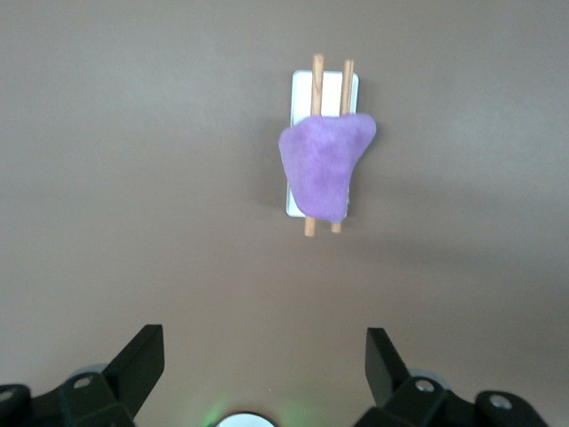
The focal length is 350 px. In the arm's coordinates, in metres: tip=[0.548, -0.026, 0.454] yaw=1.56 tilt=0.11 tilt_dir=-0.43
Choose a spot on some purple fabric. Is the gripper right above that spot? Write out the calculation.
Purple fabric: at (323, 149)
Spot straight below the gripper: (293, 203)
Offset right in the picture ~ 0.044 m
Offset up in the picture ~ 0.093 m
Picture right, in the arm's axes = (cos(yaw), sin(yaw)) = (cos(1.56), sin(1.56)) = (0.011, 1.000)
Picture up, in the arm's axes = (-sin(yaw), cos(yaw)) = (-1.000, 0.011)
Move = offset right * picture right + offset up * picture up = 0.044 * (0.011, 1.000) + 0.093 * (-1.000, 0.011) = (-0.093, 0.045) m
New position = tip + move = (0.548, -0.026) + (-0.093, 0.045) = (0.455, 0.019) m
Distance to move = sqrt((-0.093)**2 + 0.045**2) = 0.103 m
Lined up (within 0.02 m)? 0.103 >= 0.02, so no
